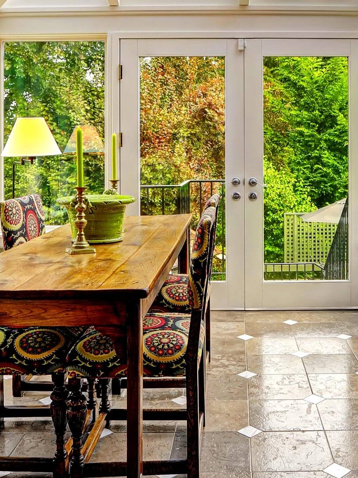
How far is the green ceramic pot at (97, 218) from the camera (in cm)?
276.6
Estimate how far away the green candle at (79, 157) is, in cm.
239.6
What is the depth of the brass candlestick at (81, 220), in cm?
253.9
